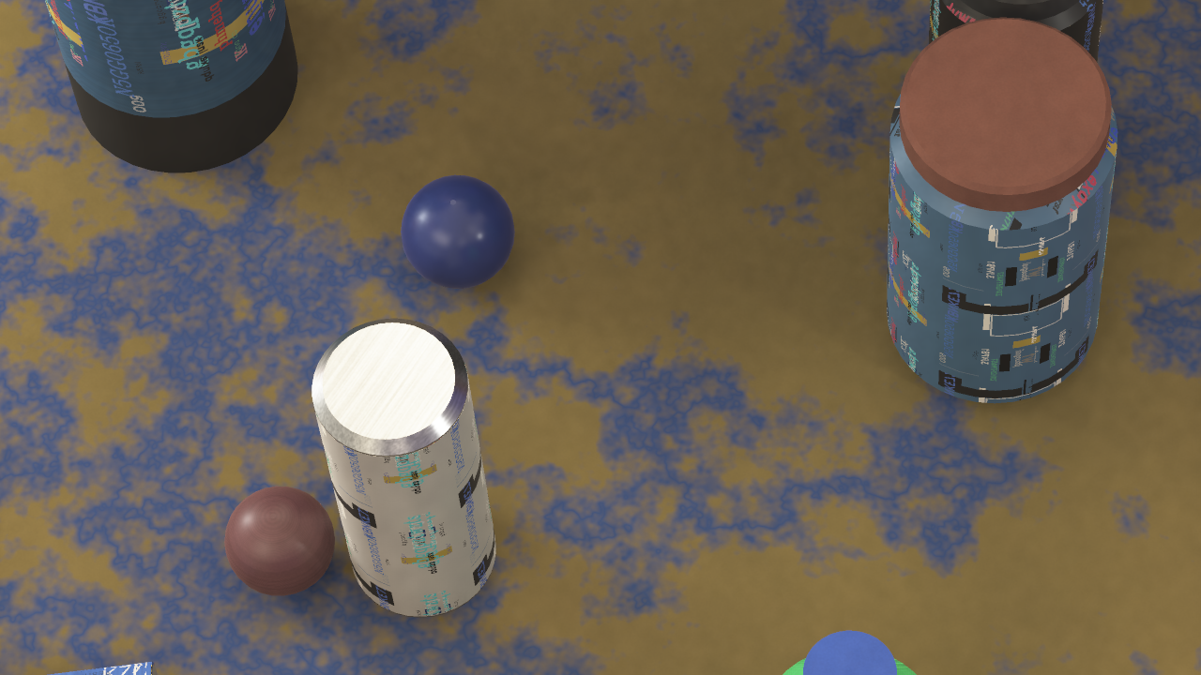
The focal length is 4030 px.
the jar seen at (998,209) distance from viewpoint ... 1.37 m.
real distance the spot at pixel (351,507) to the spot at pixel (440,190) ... 0.16 m.
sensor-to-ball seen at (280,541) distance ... 1.44 m.
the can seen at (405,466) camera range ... 1.36 m.
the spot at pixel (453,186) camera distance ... 1.50 m.
